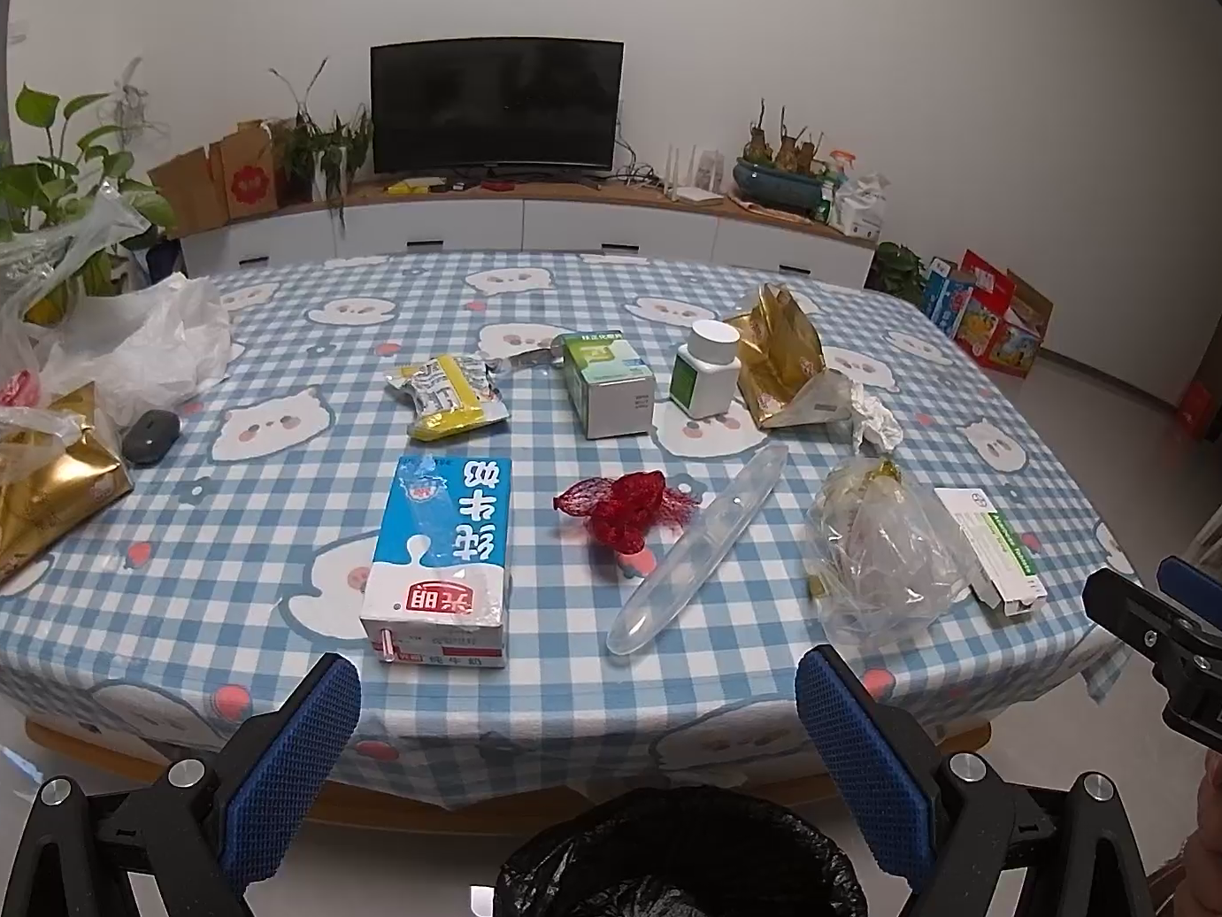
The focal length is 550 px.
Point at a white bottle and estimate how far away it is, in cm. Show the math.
Pixel: (706, 362)
Edges: (675, 362), (738, 376)
Span in pixels = sqrt((738 - 675)^2 + (376 - 362)^2) = 65 px
Physical span: about 4.9 cm
Depth = focal length * physical span / span in pixels = 550 * 4.9 / 65 = 41.5 cm
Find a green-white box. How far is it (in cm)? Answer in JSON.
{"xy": [608, 378], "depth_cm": 35.8}
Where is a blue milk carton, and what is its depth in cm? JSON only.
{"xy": [436, 586], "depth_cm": 24.0}
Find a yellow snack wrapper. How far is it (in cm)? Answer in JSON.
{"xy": [785, 378], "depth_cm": 44.0}
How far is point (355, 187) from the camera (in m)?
1.38
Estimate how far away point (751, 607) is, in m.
0.29
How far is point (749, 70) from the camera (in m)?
1.23
